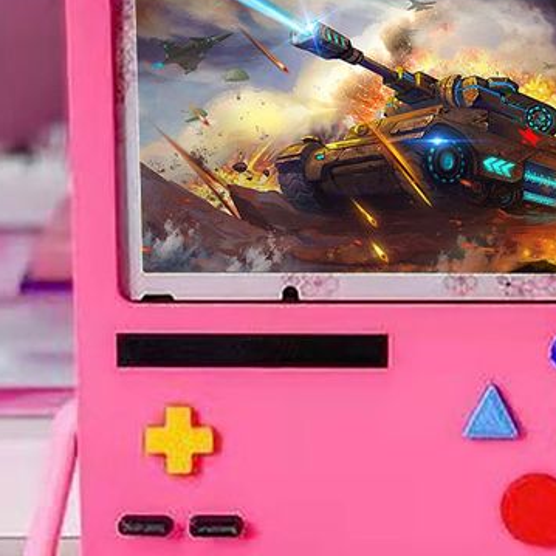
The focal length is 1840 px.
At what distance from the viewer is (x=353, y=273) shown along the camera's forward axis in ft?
2.33

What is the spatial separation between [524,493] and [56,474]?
196 mm

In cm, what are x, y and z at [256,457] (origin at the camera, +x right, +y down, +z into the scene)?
(-1, 7, 72)

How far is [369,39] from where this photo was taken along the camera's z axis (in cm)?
70

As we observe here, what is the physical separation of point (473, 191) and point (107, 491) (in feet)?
0.61

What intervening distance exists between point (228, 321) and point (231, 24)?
0.37 feet

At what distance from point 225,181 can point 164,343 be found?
0.22ft

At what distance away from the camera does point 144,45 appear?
27.7 inches

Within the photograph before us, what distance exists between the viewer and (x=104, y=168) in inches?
27.8

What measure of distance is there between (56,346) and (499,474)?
0.78ft

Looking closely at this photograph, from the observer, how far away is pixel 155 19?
70 centimetres

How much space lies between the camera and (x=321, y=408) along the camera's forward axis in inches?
28.1

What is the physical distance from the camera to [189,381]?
2.35 ft

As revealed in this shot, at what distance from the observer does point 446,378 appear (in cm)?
71

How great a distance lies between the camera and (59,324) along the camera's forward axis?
2.79 ft

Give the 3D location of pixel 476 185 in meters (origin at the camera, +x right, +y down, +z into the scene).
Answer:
(0.08, -0.04, 0.70)

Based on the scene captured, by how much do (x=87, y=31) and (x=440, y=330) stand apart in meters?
0.17

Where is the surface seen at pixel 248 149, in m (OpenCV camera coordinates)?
(-0.01, -0.05, 0.71)
